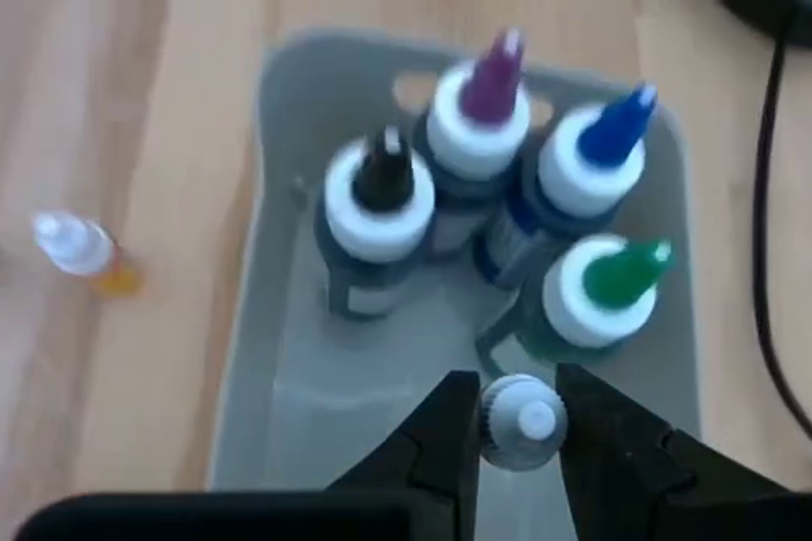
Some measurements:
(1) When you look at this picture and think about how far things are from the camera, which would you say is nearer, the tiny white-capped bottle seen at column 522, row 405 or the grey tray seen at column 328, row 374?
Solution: the tiny white-capped bottle
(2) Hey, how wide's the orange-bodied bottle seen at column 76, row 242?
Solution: 2cm
